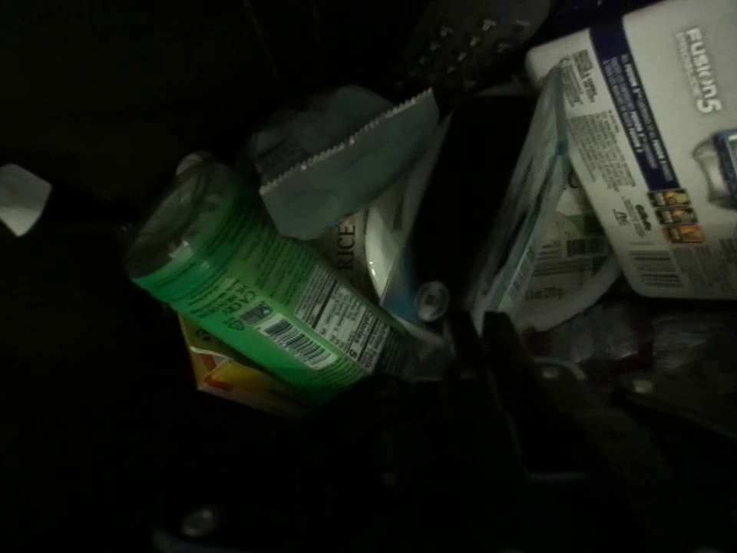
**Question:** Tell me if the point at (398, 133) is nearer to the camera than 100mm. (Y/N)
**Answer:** N.

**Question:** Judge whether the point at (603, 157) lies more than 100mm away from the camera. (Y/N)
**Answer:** Y.

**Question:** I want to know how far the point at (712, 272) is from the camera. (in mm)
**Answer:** Around 241mm.

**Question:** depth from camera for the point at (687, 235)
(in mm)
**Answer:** Around 233mm.

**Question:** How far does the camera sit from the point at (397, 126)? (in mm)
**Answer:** Around 249mm.

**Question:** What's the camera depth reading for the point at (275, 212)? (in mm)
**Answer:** Around 244mm.

